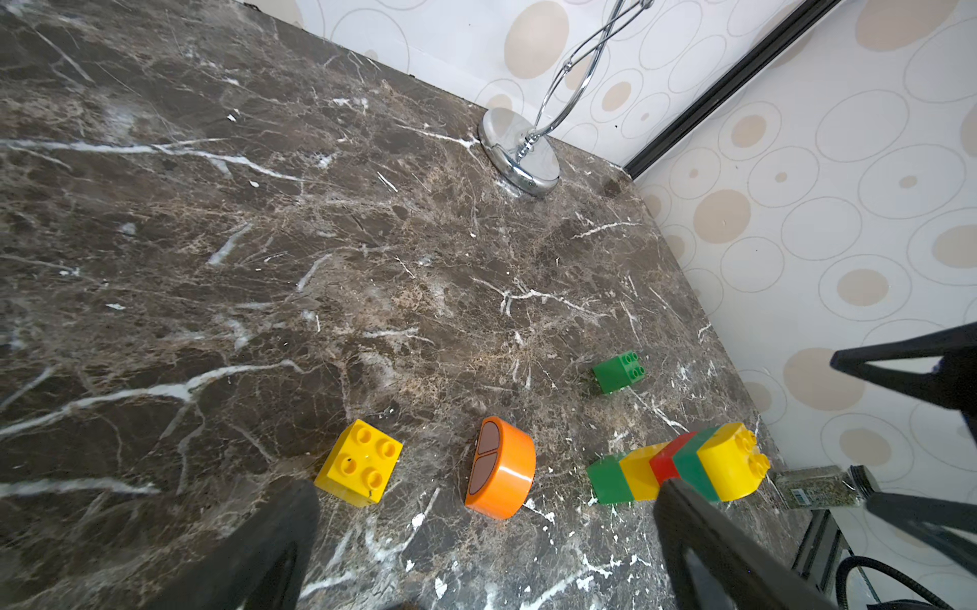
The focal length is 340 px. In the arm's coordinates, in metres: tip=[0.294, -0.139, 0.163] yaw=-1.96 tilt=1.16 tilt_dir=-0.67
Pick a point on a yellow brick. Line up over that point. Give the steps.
Yellow brick: at (354, 475)
Spot straight below the gripper: (342, 530)
Offset right in the image ≈ -0.009 m, after correcting for the viewing angle (in raw pixels, the point is right of the landing spot)
Offset up in the image ≈ 0.021 m
Image right, in the arm's axes = (cos(yaw), sin(yaw)) = (cos(-1.96), sin(-1.96)) = (-0.379, -0.925)
Image up, in the arm's axes = (-sin(yaw), cos(yaw)) = (0.925, -0.379)
Move = offset right * image right + offset up * image up = -0.009 * (-0.379, -0.925) + 0.021 * (0.925, -0.379) = (0.023, 0.000) m
Goal = tip + move = (0.294, -0.139) + (0.023, 0.000) = (0.317, -0.139) m
Distance to move = sqrt(0.023^2 + 0.000^2) = 0.023 m
Lined up to begin with (within 0.02 m)? 0.023 >= 0.02, so no
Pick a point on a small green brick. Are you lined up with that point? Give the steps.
Small green brick: at (619, 371)
Spot straight below the gripper: (342, 530)
Offset right in the image ≈ 0.257 m
Offset up in the image ≈ 0.146 m
Image right, in the arm's axes = (cos(yaw), sin(yaw)) = (cos(-1.96), sin(-1.96)) = (-0.379, -0.925)
Image up, in the arm's axes = (-sin(yaw), cos(yaw)) = (0.925, -0.379)
Move = offset right * image right + offset up * image up = 0.257 * (-0.379, -0.925) + 0.146 * (0.925, -0.379) = (0.038, -0.293) m
Goal = tip + move = (0.294, -0.139) + (0.038, -0.293) = (0.332, -0.432) m
Distance to move = sqrt(0.038^2 + (-0.293)^2) = 0.295 m
Lined up (within 0.02 m)? 0.295 >= 0.02, so no
